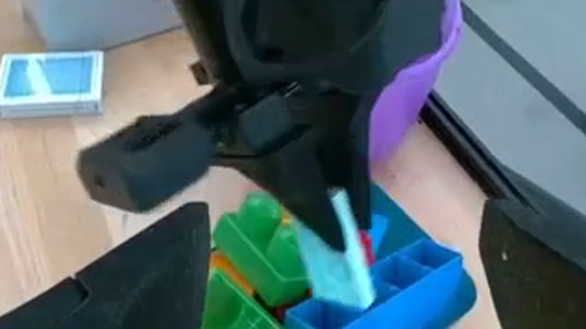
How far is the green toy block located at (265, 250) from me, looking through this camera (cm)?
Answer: 34.7
